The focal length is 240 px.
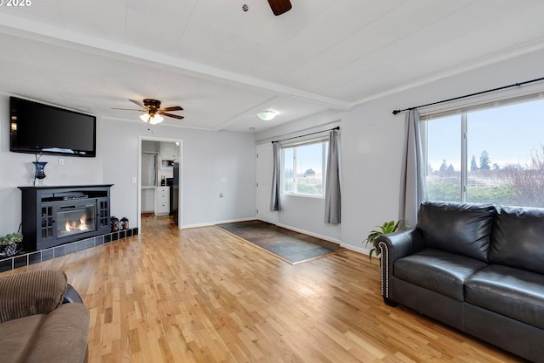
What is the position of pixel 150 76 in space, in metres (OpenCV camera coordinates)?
(-1.47, -1.26, 2.93)

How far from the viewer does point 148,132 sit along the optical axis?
17.5 ft

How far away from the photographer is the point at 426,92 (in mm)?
3107

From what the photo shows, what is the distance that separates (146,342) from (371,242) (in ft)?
8.97

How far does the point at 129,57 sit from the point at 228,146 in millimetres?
4224

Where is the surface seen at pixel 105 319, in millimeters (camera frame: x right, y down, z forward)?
(-1472, 1217, 2143)

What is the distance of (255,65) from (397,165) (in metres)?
2.33

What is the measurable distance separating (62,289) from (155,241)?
135 inches

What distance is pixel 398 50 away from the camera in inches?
93.3

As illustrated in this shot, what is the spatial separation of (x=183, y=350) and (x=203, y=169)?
4675mm

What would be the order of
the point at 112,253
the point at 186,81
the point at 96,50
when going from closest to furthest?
the point at 96,50 < the point at 186,81 < the point at 112,253

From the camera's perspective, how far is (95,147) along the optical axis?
4.63 m

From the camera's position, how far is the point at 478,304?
184cm

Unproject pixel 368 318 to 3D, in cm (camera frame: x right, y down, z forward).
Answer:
(86, 123, 220)

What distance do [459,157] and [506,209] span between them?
0.81m

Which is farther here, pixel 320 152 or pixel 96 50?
pixel 320 152

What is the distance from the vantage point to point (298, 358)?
1.72 metres

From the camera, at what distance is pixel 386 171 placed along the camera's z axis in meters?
3.58

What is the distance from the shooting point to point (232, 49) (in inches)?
91.0

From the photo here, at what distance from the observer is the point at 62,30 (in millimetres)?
1948

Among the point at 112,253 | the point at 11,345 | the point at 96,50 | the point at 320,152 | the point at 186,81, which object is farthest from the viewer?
the point at 320,152

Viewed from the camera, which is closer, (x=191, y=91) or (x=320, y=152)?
(x=191, y=91)
